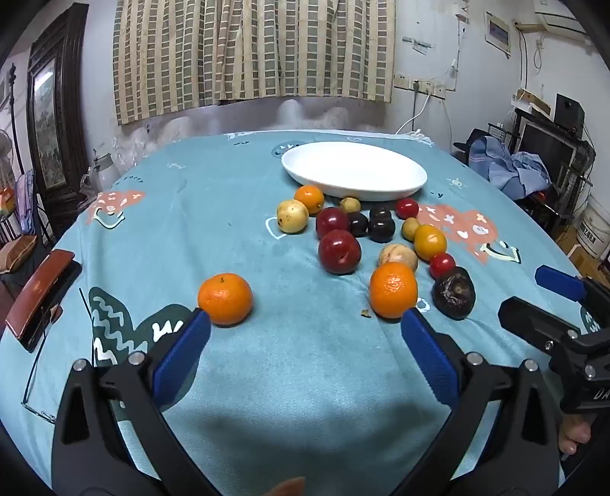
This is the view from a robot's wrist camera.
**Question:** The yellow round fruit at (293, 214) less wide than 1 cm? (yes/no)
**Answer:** No

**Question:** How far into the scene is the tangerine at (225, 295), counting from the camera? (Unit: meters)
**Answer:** 0.163 m

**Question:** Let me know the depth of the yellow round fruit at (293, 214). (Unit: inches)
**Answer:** 10.2 in

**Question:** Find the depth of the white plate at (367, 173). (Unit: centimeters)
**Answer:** 41.6 cm

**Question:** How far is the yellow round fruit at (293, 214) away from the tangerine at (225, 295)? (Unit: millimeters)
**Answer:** 127 mm

